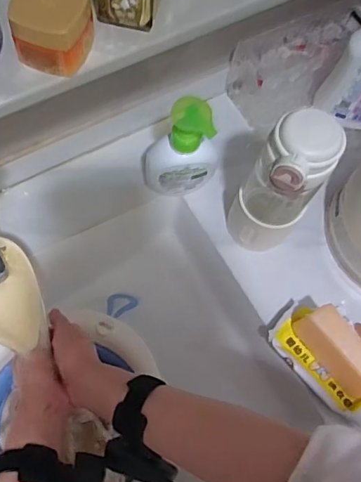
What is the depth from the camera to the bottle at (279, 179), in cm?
51.2
